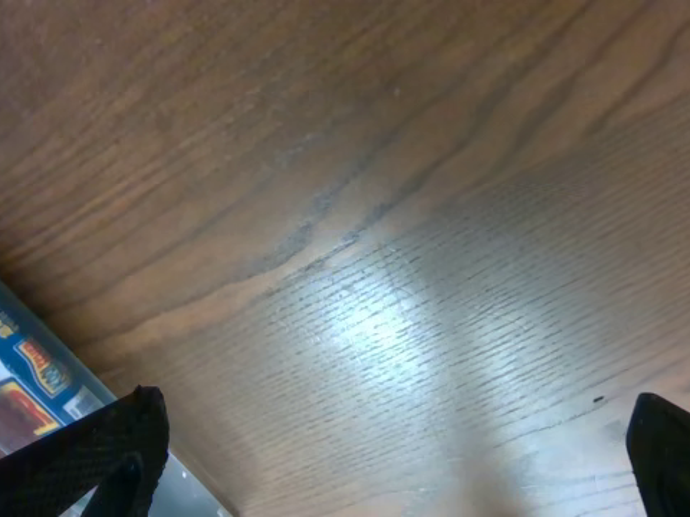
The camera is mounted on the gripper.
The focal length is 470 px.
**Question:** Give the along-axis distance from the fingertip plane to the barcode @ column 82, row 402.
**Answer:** About 12.6 centimetres

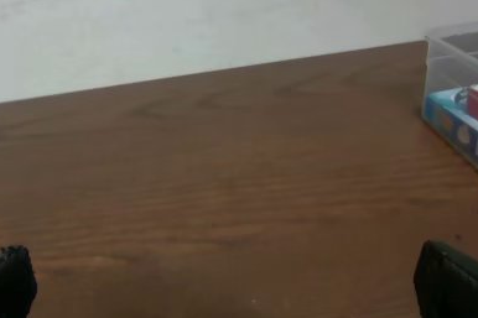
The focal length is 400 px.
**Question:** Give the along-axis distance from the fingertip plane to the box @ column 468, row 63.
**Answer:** About 26.7 centimetres

